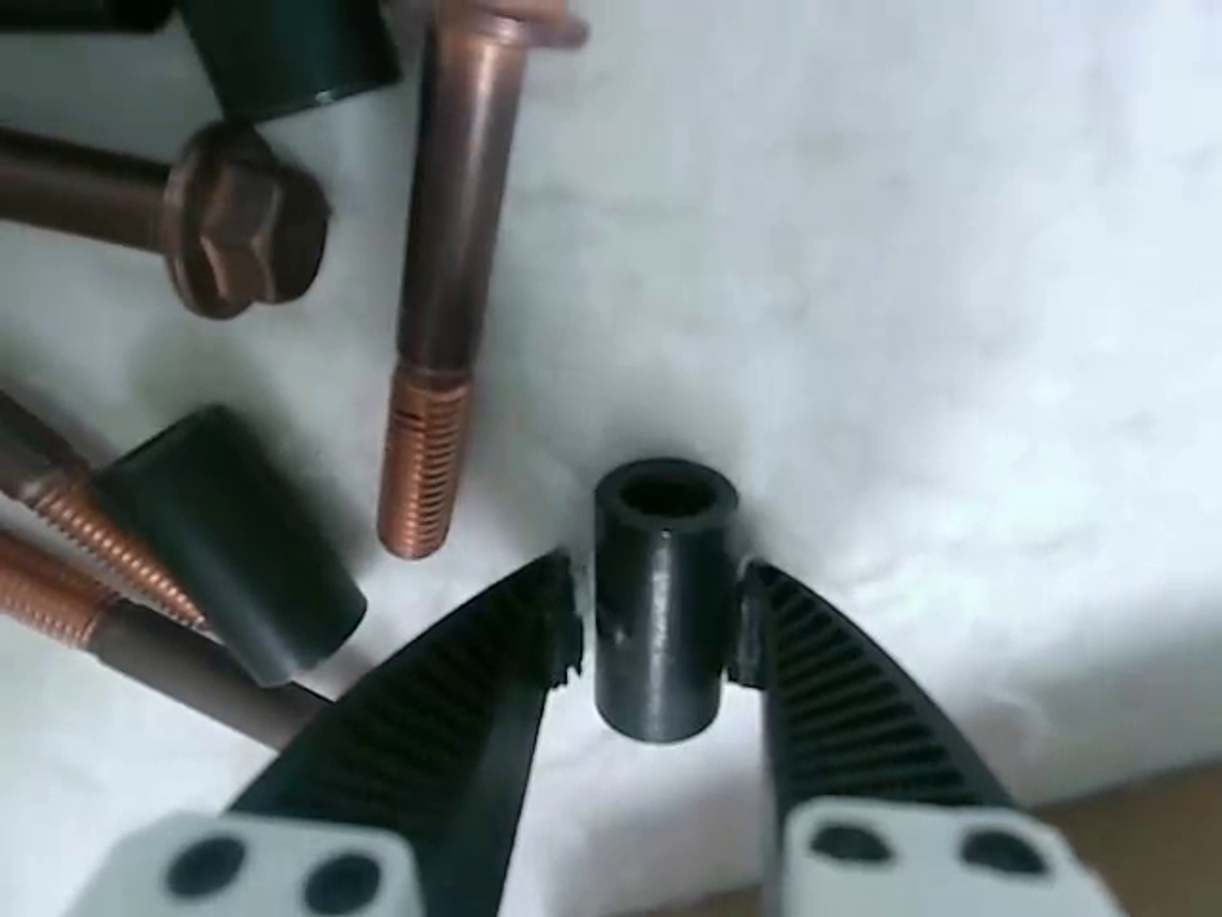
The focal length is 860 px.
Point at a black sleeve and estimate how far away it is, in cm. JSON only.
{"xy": [663, 575], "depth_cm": 10.9}
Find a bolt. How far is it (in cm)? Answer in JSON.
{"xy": [443, 287], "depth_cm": 9.9}
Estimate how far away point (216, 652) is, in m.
0.13
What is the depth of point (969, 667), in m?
0.13
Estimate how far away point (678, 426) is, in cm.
11.4
